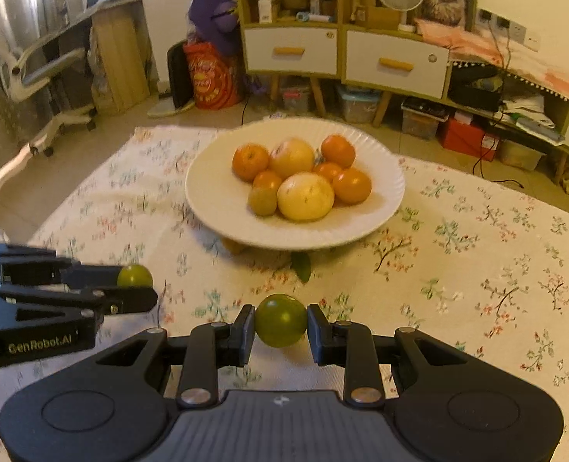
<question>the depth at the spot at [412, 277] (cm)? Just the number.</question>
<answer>21.9</answer>
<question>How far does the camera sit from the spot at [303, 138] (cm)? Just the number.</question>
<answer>32.9</answer>
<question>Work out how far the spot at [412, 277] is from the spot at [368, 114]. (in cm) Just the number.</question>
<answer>98.8</answer>
